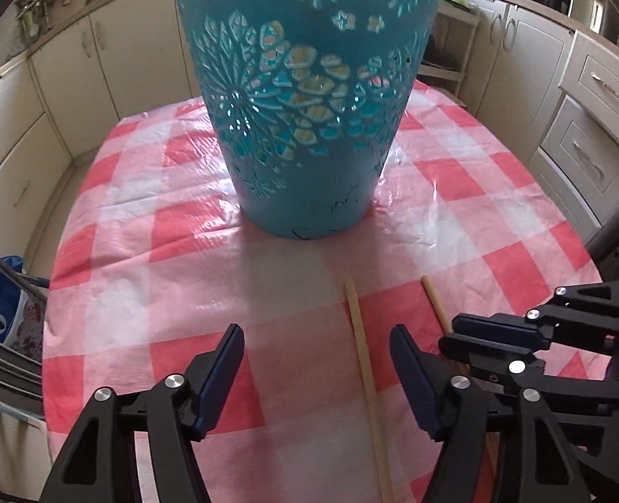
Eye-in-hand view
[request] The teal cut-out utensil holder at x=312, y=121 closer than 0.2 metres to the lens? Reply YES or NO.
[reply] YES
[request] Which would the camera see as farther away: the red-checked tablecloth at x=144, y=290 or the surface at x=448, y=407? Reply in plain English.
[reply] The red-checked tablecloth at x=144, y=290.
[request] I'd like the distance from the camera to the surface at x=488, y=146. (in m) Reply in plain English.
[reply] Its depth is about 0.251 metres.
[request] Depth check: is the surface at x=461, y=340 in front of the surface at x=505, y=174 from the camera's point of view? Reply YES or NO.
[reply] YES
[request] Camera distance of the surface at x=394, y=369, in m? Reply in plain English.
[reply] Its depth is about 0.125 metres.
